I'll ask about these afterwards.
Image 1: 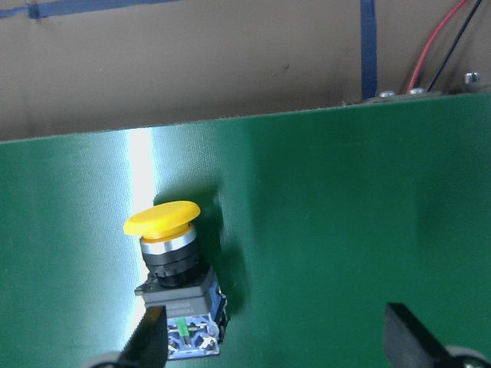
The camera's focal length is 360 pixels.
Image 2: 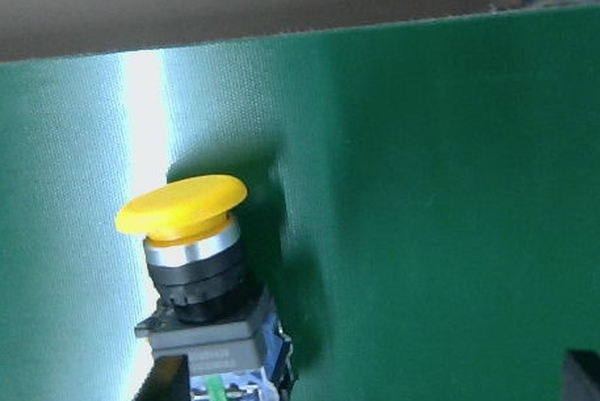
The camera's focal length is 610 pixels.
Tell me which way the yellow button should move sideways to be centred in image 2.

Right

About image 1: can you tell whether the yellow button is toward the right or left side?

Left

